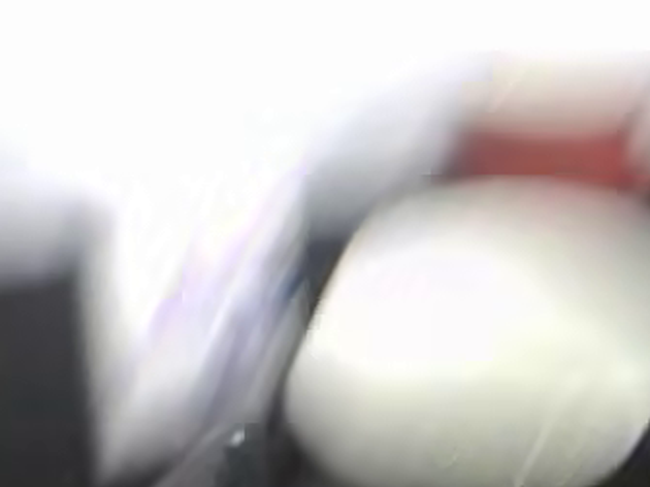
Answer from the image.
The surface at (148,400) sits 315 mm from the camera.
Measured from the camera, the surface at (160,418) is 318 mm away.
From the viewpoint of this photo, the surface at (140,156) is 290 mm away.
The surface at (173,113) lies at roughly 295 mm from the camera.
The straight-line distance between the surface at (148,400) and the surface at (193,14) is 183 mm.
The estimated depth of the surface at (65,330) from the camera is 385 mm.
